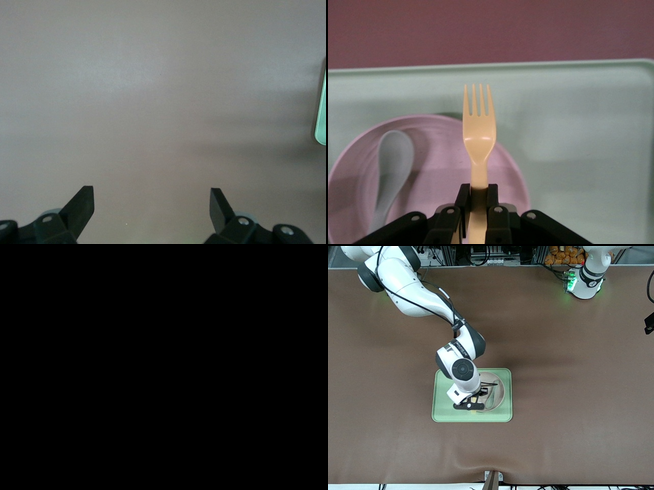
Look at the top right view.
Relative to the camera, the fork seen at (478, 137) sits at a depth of 6 inches.
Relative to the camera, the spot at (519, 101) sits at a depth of 8 inches.
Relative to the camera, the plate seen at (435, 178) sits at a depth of 8 inches.
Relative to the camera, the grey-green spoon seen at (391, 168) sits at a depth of 8 inches.
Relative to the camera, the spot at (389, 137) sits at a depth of 8 inches.
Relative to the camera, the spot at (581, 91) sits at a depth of 8 inches.
